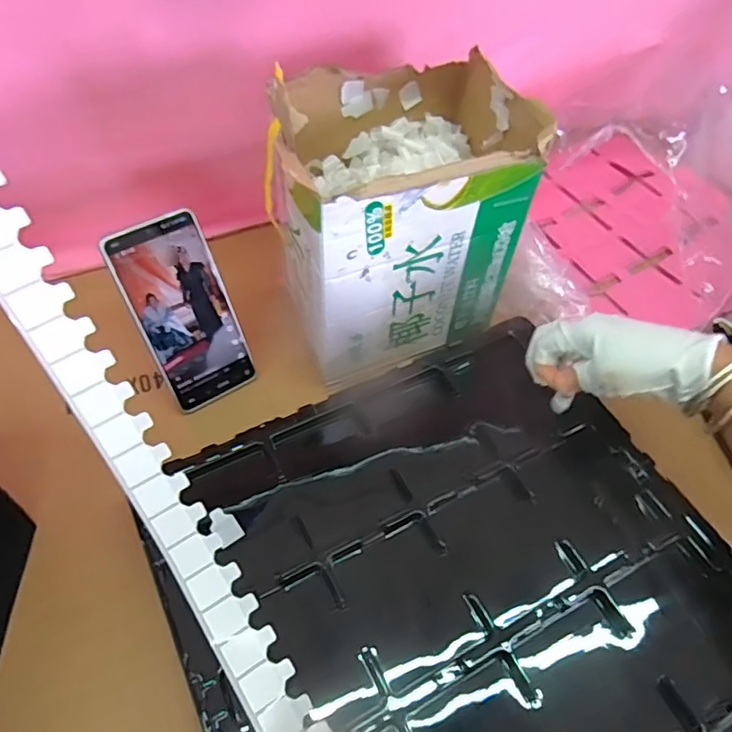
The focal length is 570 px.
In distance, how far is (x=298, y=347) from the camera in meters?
0.563

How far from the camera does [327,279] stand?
16.84 inches

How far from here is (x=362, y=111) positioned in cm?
48.6

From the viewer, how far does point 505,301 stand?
1.873ft

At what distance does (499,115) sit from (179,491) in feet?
1.221

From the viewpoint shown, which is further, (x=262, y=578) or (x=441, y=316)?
(x=441, y=316)

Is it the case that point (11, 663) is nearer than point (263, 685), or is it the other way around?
point (263, 685)

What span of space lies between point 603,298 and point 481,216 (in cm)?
23.8

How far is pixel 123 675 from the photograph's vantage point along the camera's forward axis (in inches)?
16.40

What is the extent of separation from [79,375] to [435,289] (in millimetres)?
297

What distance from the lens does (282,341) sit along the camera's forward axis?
55.6 cm

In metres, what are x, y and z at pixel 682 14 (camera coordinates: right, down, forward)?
(0.374, -0.415, 0.677)

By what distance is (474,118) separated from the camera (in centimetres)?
51.0

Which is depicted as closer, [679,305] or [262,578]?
[262,578]

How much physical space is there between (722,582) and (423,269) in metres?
0.317

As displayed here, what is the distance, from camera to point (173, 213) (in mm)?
462

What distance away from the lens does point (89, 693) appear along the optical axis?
40.4cm

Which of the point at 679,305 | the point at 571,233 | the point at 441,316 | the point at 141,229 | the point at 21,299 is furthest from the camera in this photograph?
the point at 571,233

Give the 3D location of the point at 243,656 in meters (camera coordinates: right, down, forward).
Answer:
(-0.067, 0.159, 0.313)

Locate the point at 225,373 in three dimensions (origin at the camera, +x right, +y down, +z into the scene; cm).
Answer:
(-12.8, 0.7, 52.3)

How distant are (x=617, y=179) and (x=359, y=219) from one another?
475mm

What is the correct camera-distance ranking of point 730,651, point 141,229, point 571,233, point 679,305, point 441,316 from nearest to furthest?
point 730,651, point 141,229, point 441,316, point 679,305, point 571,233

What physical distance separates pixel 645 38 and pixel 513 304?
41.4 cm
